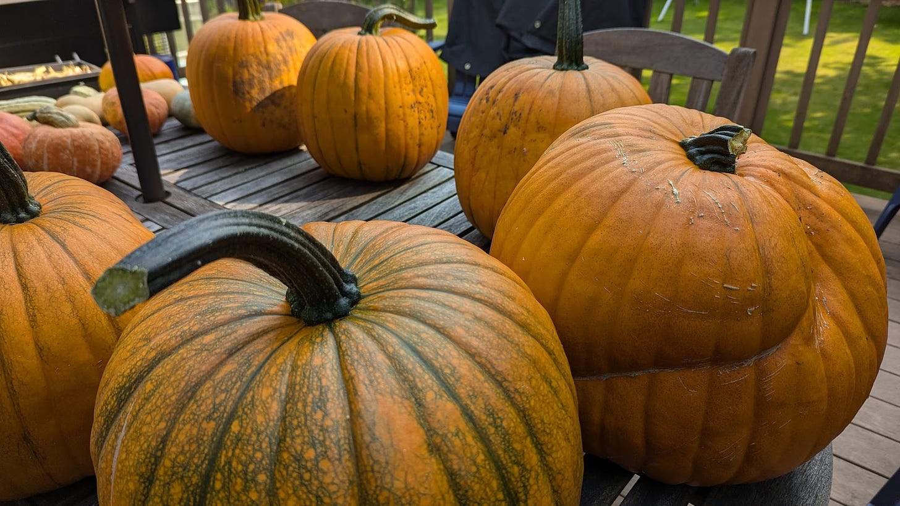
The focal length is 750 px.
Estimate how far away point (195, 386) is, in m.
0.551
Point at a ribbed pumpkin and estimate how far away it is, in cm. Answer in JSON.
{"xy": [698, 293], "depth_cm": 67.0}
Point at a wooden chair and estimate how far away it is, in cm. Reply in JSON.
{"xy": [678, 64], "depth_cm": 151.8}
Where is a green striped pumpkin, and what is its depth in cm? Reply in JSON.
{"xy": [333, 376], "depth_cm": 54.6}
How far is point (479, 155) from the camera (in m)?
1.137
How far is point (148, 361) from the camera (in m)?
0.581
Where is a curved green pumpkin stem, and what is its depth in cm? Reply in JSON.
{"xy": [240, 243], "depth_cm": 50.4}
